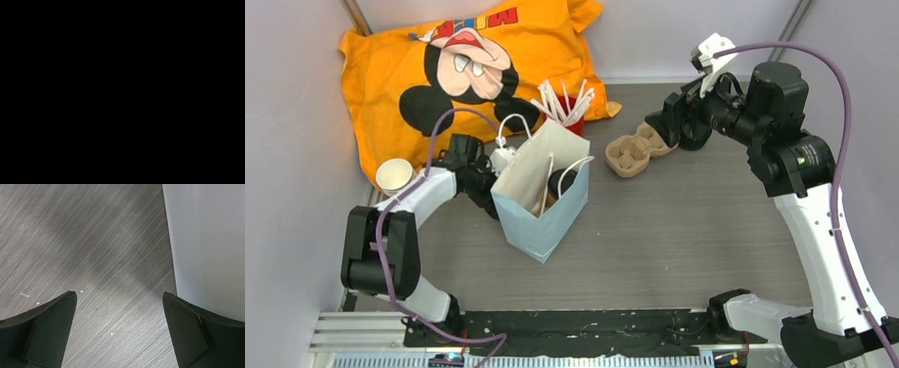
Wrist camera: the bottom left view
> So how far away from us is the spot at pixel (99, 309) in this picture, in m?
0.192 metres from the camera.
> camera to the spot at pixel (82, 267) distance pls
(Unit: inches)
6.8 inches or so.
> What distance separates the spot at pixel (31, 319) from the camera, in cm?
It's about 7.8 centimetres away.
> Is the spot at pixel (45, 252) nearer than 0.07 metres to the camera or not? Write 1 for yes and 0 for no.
0
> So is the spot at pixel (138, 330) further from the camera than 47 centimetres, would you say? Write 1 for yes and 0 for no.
0
